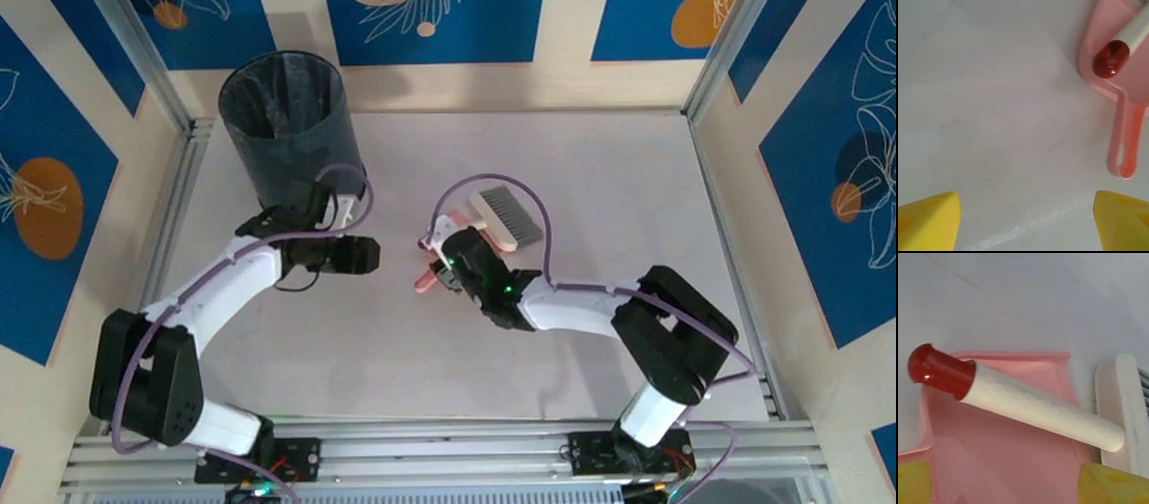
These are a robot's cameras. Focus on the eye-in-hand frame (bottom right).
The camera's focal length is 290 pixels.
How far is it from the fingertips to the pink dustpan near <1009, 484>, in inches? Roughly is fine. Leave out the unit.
4

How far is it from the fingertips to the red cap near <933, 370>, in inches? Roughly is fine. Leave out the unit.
3

